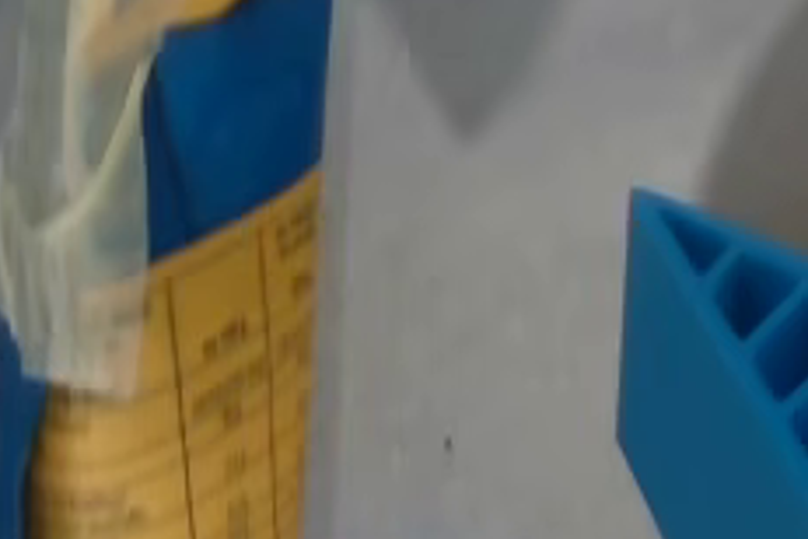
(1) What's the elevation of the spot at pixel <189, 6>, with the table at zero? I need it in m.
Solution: 0.027 m
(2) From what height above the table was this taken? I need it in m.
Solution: 0.220 m
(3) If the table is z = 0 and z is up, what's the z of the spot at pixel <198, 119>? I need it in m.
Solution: 0.027 m
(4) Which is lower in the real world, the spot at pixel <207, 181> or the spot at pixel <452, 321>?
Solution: the spot at pixel <452, 321>
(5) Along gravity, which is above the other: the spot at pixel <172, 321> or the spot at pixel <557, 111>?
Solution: the spot at pixel <172, 321>
